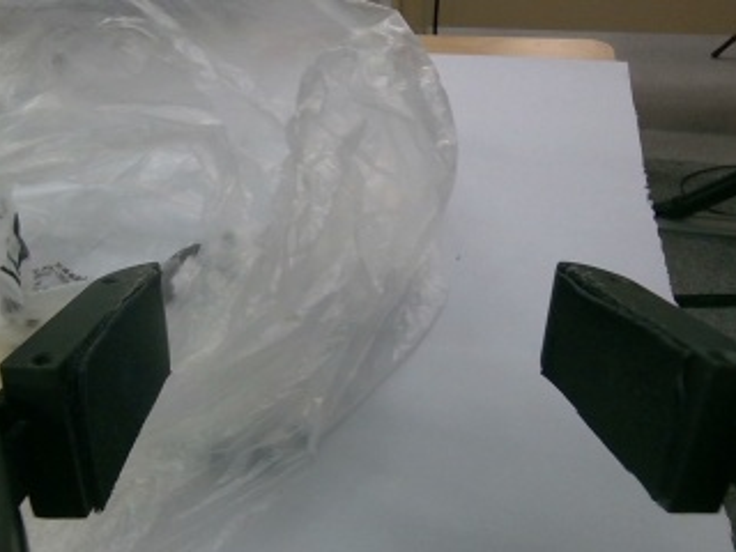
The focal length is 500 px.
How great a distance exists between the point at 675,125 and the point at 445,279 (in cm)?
176.2

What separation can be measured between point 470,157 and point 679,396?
0.225 meters

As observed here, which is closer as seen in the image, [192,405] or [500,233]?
[192,405]

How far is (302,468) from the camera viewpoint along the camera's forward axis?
155mm

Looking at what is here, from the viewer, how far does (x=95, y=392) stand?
0.067m

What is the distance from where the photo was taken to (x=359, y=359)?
18.3 cm

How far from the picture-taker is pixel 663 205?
1.289m

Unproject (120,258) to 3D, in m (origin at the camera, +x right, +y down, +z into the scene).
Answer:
(-0.109, -0.008, 0.211)

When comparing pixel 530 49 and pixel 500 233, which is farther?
pixel 530 49

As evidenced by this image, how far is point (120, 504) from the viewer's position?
143 millimetres

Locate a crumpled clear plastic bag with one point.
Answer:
(189, 194)

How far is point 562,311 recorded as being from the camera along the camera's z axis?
0.302 ft

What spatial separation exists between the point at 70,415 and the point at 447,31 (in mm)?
1642

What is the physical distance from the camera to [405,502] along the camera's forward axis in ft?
0.478

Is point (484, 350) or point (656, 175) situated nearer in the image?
point (484, 350)

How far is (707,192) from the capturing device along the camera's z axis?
124.0 centimetres

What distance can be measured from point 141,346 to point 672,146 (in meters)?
1.789

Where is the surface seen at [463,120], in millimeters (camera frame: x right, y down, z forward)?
(57, -95, 309)
